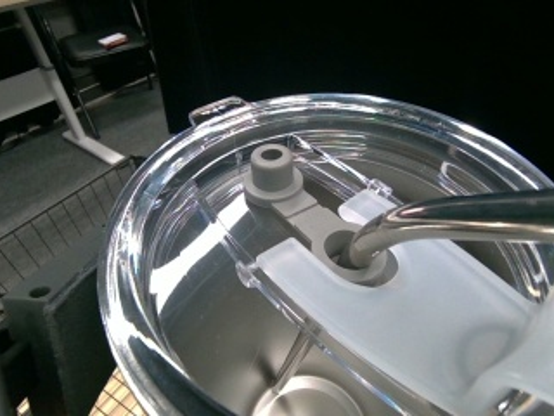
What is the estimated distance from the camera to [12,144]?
6.500 feet

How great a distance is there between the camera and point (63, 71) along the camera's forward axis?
186.7 cm

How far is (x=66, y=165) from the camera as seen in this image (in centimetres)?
180.1

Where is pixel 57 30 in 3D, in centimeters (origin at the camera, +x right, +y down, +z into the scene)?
(-114.4, -93.0, 201.5)

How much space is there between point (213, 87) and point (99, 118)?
3.378 feet

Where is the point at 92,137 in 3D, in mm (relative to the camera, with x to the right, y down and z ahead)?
(-936, -358, 1958)

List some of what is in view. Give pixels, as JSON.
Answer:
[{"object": "grey slider", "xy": [293, 196]}, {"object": "clear lid", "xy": [414, 156]}, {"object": "bent metal straw", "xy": [518, 212]}]

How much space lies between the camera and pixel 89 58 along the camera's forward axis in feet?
5.89

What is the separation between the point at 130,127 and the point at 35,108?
483mm

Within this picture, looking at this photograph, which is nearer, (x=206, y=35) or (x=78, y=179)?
(x=206, y=35)

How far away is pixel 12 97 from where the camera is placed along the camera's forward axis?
5.738 feet

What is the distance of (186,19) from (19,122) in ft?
4.00

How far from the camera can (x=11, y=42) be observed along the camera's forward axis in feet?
5.62

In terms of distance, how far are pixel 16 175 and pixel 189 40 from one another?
1.06 metres

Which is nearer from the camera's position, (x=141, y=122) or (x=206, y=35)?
(x=206, y=35)

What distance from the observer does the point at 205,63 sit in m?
1.39

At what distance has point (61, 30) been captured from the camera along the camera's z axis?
2.02m
